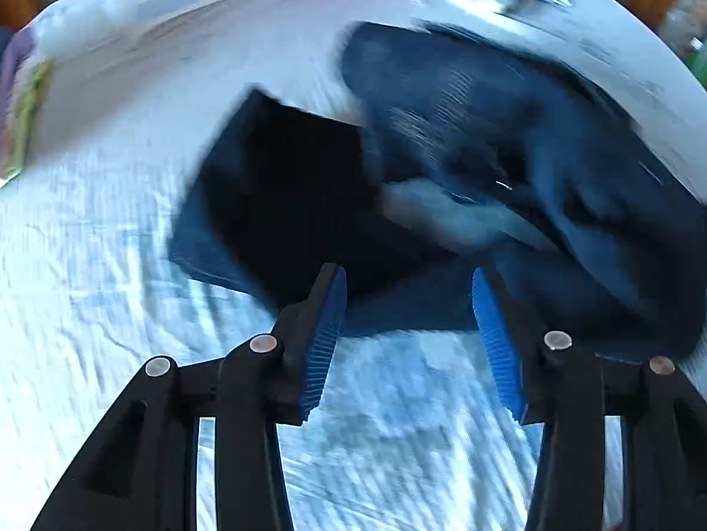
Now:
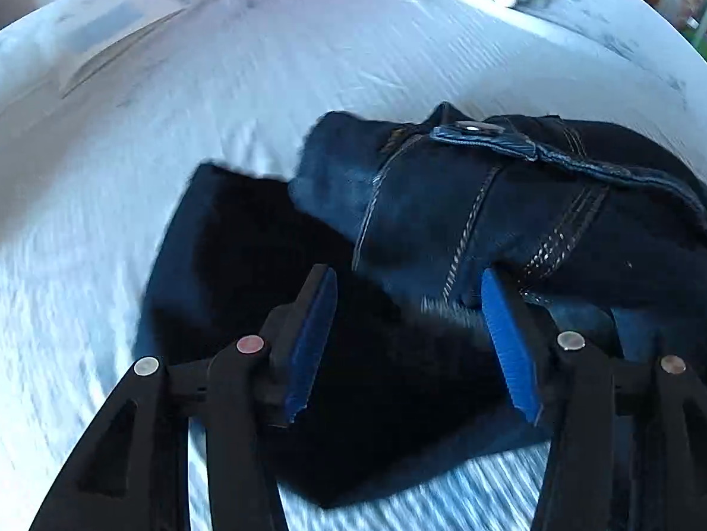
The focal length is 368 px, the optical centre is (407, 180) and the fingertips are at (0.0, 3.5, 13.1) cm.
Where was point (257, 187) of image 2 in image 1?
[289, 112]
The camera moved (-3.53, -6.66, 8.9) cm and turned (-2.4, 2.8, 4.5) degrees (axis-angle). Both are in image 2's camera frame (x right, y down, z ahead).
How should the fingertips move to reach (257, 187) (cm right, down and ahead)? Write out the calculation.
In image 1: (289, 112)
Lens distortion: small
With the camera's turn undone = (289, 112) rotated by (2.4, -2.8, -4.5) degrees = (262, 105)
Parallax in y = 105 − 187 = -82 px
Pixels from centre = 105 − 180 = -75 px
Depth = (focal length × move down − pixels from centre × move ahead) / parallax = (368 × (-6.66) − (-75) × 8.9) / (-82) = (-2450.88 − (-667.5)) / (-82) = -1783.38 / (-82) = 21.7 cm
Right of the camera ≈ -9.4 cm
Down from the camera ≈ 0.4 cm
From the fingertips = (right, down, depth) − fingertips = (-9.4, 0.4, 21.7) − (0.0, 3.5, 13.1) = (-9.4, -3.1, 8.6) cm
If I closed now, would that point be between the fingertips? no
